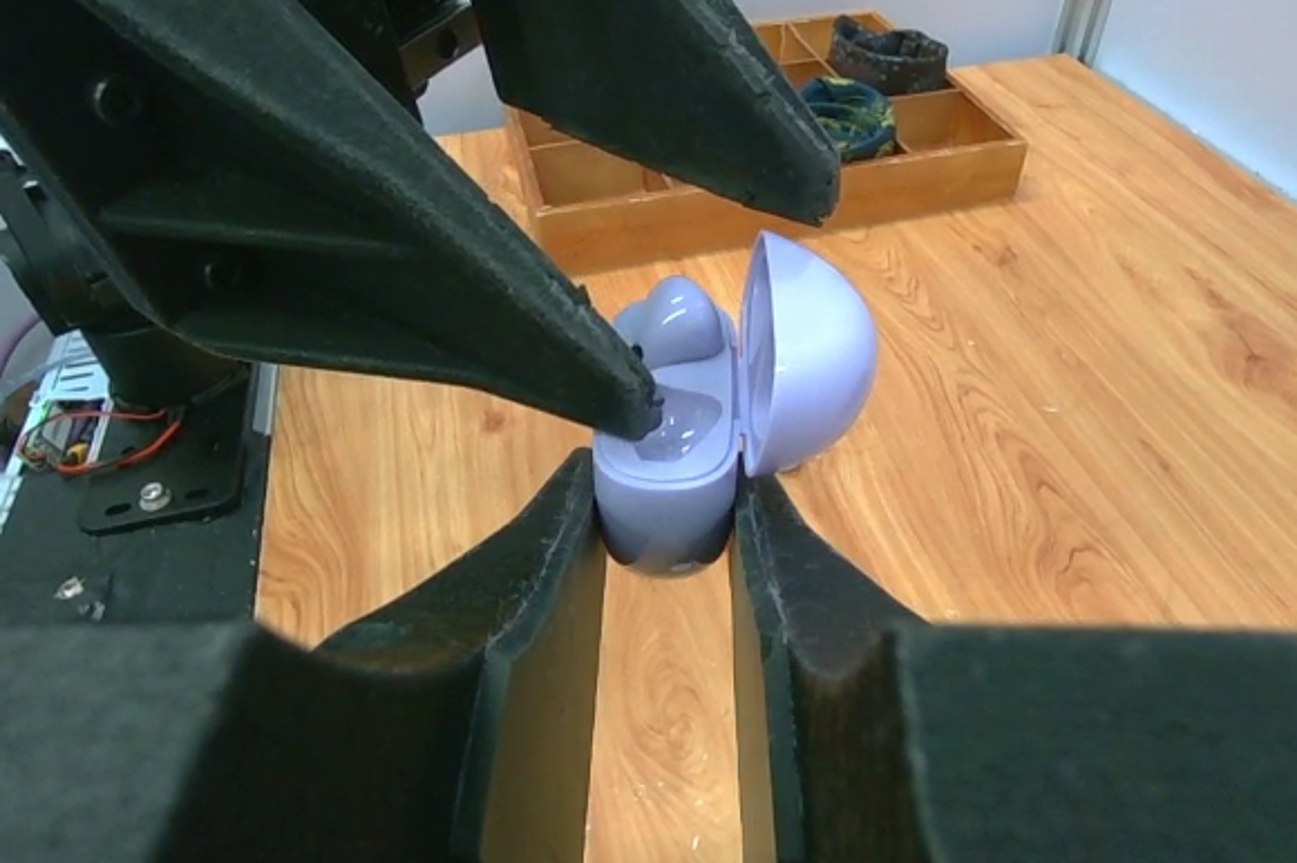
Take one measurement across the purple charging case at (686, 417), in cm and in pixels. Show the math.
True span ≈ 4.6 cm
Endpoints: (598, 504), (836, 271)
Apparent span = √((836 − 598)² + (504 − 271)²) = 333 px
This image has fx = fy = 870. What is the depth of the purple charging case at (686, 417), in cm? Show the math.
Distance from the camera = focal length × true span / apparent span = 870 × 4.6 / 333 = 12.0 cm
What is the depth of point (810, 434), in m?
0.11
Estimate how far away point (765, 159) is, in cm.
14.1
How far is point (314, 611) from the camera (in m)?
0.38
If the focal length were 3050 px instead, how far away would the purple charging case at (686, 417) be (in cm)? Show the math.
Distance from the camera = focal length × true span / apparent span = 3050 × 4.6 / 333 = 42.1 cm
